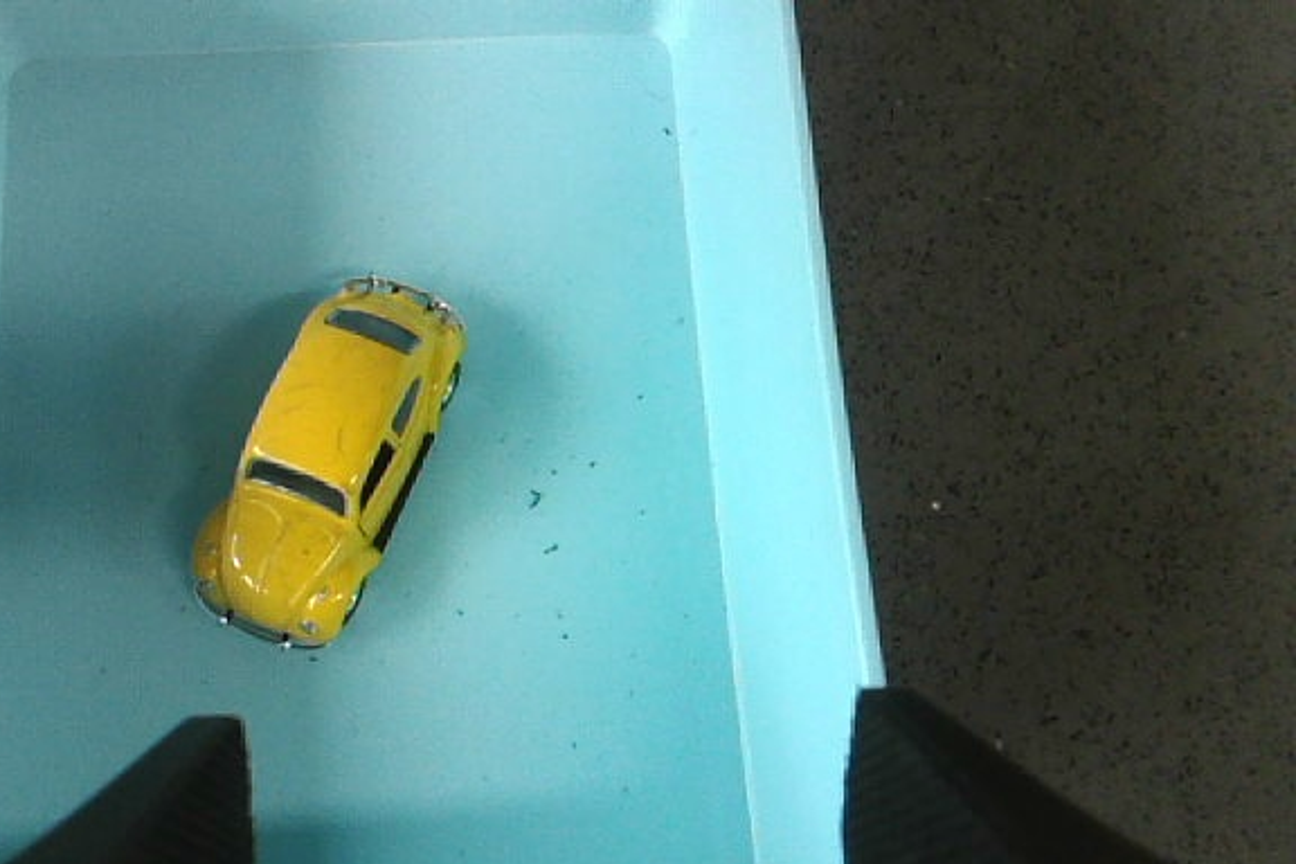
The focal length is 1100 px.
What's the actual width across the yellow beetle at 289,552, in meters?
Approximately 0.047 meters.

